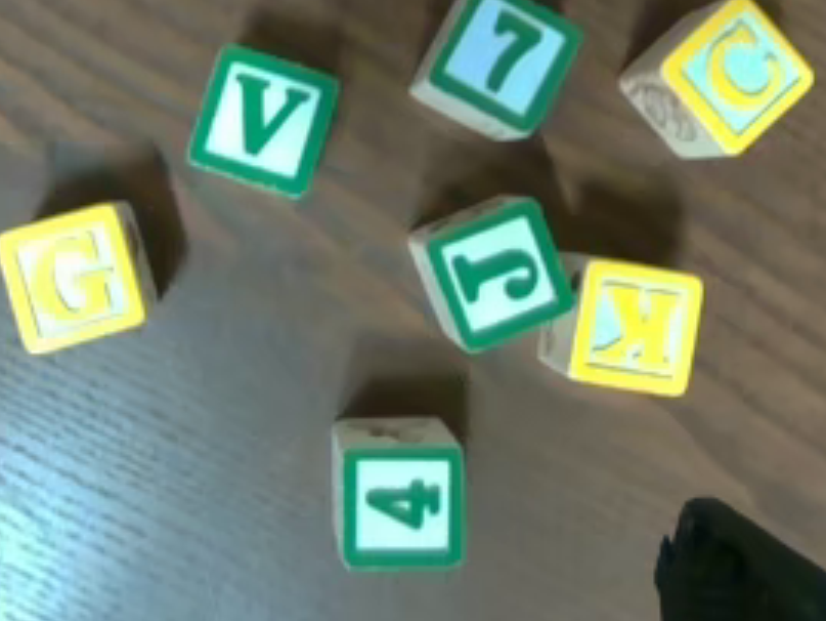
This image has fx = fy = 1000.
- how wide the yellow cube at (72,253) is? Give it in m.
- 0.032 meters
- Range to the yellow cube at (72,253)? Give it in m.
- 0.240 meters
